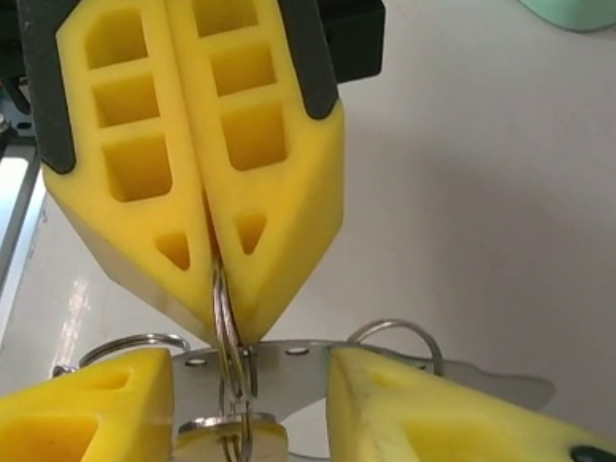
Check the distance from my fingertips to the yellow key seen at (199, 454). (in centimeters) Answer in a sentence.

Right now, the yellow key seen at (199, 454) is 2.1 cm from the gripper tips.

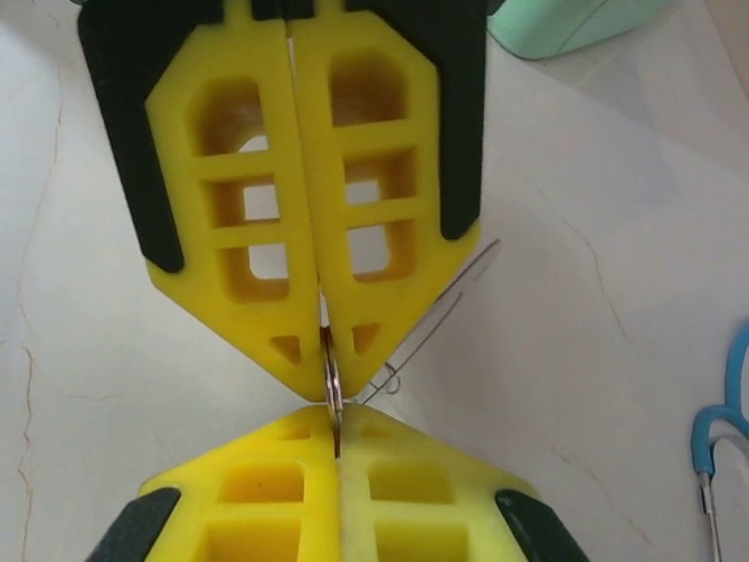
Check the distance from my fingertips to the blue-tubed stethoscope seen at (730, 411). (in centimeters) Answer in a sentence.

Right now, the blue-tubed stethoscope seen at (730, 411) is 38.2 cm from the gripper tips.

